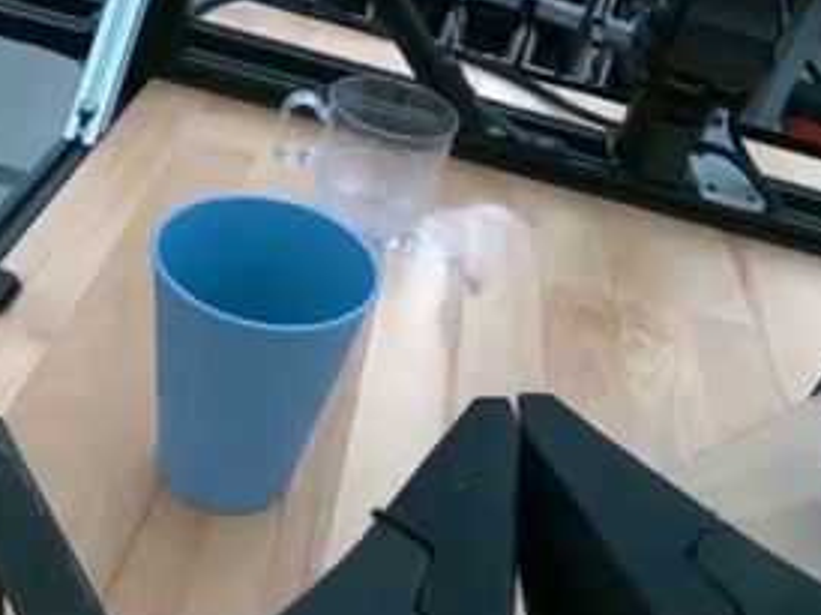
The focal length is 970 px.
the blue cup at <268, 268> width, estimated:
7cm
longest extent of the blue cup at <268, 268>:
12cm
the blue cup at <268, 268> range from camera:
38cm
